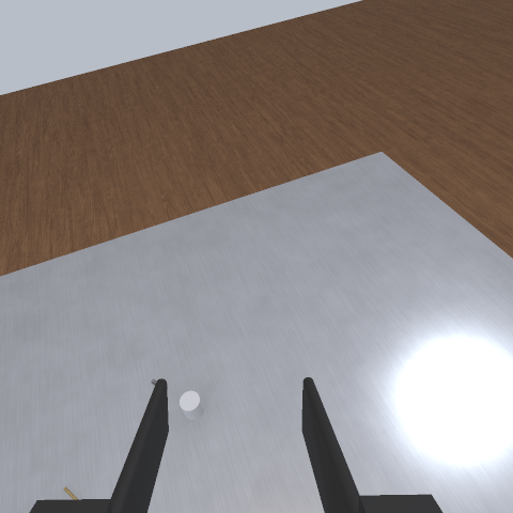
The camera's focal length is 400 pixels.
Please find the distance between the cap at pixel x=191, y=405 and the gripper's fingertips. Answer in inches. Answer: ~15.3 inches
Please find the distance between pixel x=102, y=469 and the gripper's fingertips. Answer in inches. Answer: ~17.2 inches
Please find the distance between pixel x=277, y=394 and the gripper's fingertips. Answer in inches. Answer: ~16.1 inches
